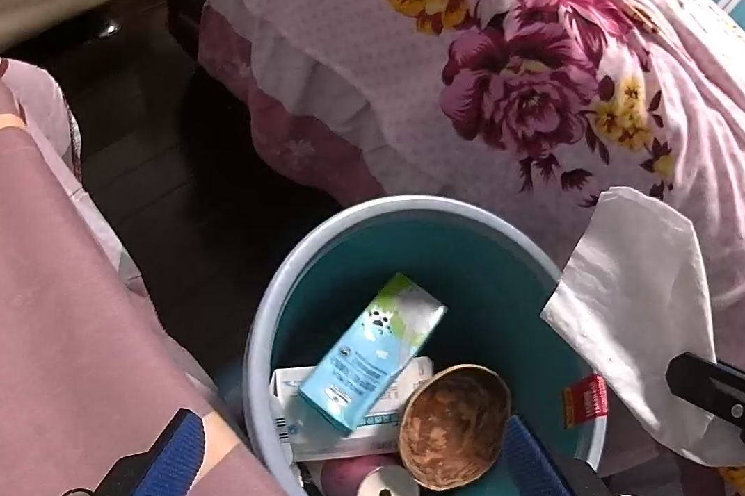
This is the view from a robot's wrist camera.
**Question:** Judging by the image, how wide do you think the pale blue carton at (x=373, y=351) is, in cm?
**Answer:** 5.0

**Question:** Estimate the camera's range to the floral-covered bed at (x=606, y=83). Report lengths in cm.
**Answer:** 22.0

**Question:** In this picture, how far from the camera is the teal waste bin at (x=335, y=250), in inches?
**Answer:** 10.1

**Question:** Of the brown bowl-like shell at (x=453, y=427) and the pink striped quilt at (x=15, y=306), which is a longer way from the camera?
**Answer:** brown bowl-like shell

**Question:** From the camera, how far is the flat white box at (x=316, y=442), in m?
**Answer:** 0.305

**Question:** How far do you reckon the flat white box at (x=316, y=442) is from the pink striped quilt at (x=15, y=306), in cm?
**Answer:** 22.7

